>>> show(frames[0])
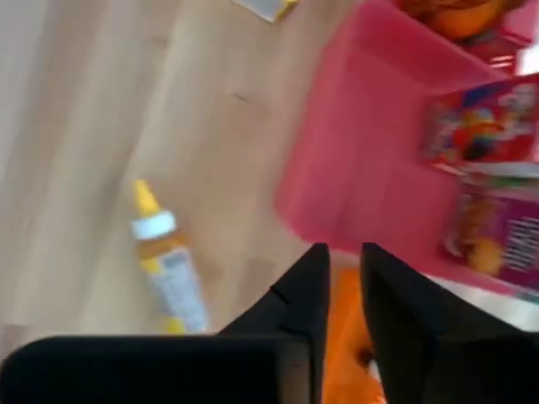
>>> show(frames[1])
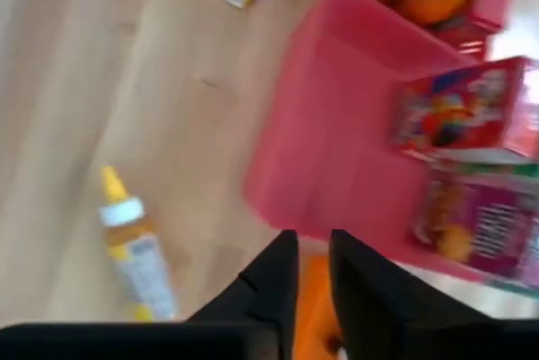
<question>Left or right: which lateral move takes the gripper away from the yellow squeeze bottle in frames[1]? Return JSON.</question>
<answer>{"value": "right"}</answer>
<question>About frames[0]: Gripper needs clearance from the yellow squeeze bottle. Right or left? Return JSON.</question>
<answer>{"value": "right"}</answer>
